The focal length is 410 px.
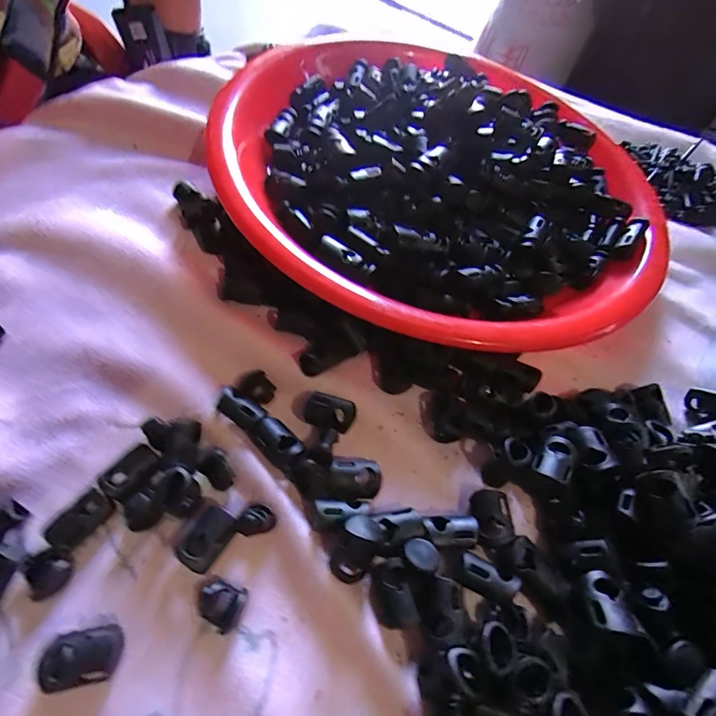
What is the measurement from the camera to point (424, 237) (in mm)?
188

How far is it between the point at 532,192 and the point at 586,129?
0.110 meters

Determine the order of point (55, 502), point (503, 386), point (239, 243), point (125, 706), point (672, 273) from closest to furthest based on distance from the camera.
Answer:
point (125, 706), point (55, 502), point (503, 386), point (239, 243), point (672, 273)

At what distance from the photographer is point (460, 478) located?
0.165 meters

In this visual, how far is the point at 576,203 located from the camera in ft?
0.782

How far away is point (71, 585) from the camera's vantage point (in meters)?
0.134

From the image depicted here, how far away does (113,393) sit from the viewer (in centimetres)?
17.0

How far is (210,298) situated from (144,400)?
5.6 centimetres

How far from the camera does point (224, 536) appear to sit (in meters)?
0.137

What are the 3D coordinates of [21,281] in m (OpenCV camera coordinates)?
(-0.158, -0.036, 0.193)

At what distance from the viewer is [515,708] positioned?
0.382 feet

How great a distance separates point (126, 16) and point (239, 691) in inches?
17.18

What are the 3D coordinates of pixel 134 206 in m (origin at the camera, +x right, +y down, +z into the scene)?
(-0.124, -0.084, 0.229)

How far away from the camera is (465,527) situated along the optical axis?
14.8 cm

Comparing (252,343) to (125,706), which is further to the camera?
(252,343)

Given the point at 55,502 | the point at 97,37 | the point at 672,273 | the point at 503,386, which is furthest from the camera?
the point at 97,37

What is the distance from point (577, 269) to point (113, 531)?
0.244m

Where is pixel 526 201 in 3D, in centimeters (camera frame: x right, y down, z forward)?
(9.1, -8.4, 22.0)

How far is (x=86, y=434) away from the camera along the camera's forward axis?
16.0cm

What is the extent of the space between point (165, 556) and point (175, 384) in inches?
2.62

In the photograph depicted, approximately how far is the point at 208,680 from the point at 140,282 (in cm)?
16.4

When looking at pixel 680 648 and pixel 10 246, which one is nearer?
pixel 680 648

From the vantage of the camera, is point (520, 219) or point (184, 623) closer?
point (184, 623)
